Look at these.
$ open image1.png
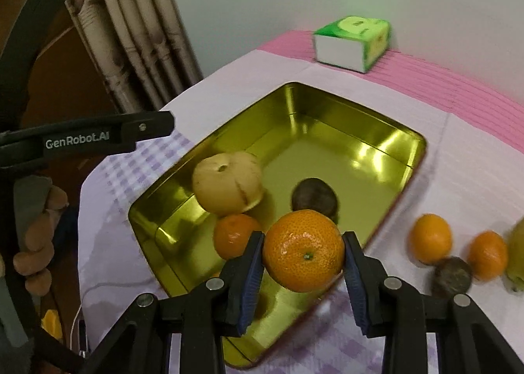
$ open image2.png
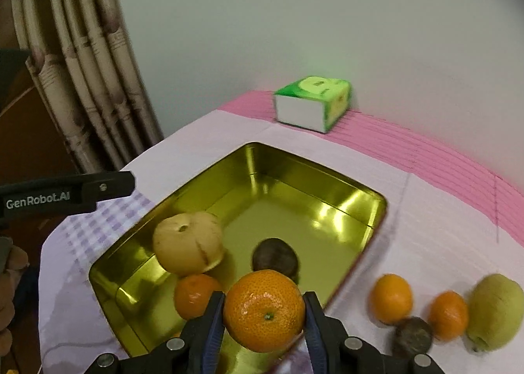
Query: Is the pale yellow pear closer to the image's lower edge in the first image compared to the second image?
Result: no
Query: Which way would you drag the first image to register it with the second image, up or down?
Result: down
